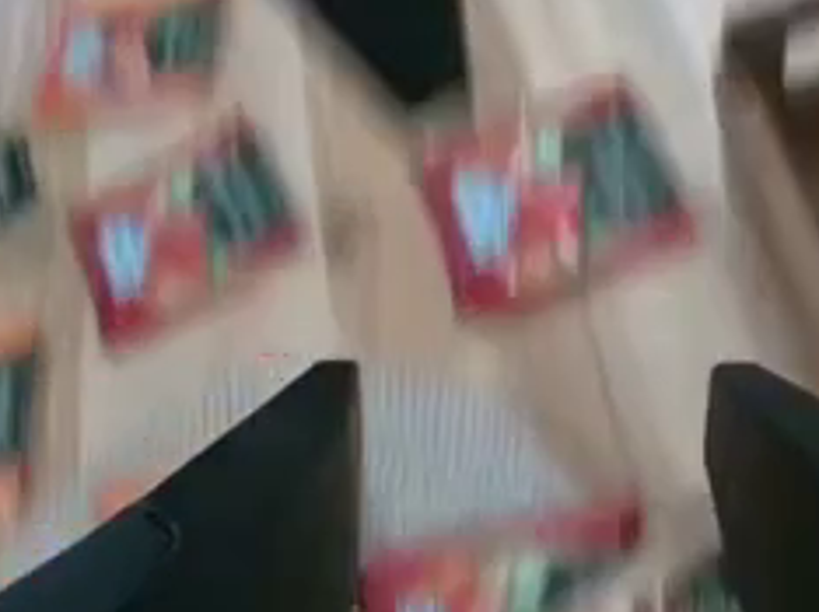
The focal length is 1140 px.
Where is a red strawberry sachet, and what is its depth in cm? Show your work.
Position in the image: (551, 194)
Edge pixels: (443, 242), (664, 155)
Span in pixels = sqrt((664 - 443)^2 + (242 - 155)^2) = 238 px
Actual span: about 7.3 cm
Distance = focal length * actual span / span in pixels = 1140 * 7.3 / 238 = 35.0 cm
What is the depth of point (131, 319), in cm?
37.6
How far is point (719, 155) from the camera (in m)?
0.350
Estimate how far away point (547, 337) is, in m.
0.331
